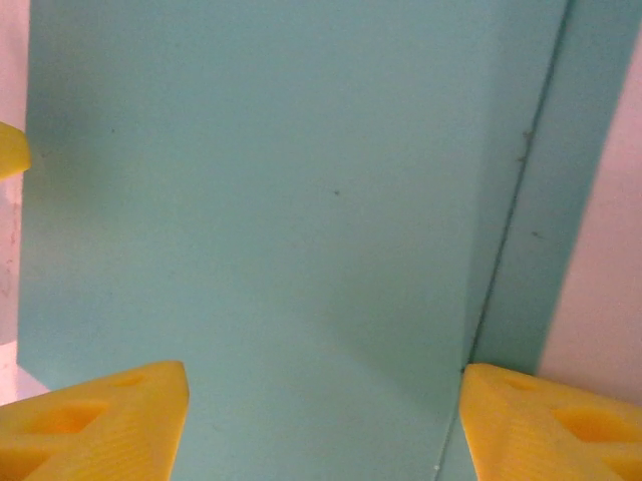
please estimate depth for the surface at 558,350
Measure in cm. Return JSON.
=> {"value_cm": 8.1}
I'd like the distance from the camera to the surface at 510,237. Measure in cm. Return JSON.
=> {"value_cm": 8.4}
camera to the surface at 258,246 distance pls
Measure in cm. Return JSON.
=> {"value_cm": 12.3}
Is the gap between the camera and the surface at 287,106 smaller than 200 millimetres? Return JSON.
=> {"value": true}
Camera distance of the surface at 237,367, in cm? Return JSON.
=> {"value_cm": 13.3}
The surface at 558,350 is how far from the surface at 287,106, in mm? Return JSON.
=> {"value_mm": 93}
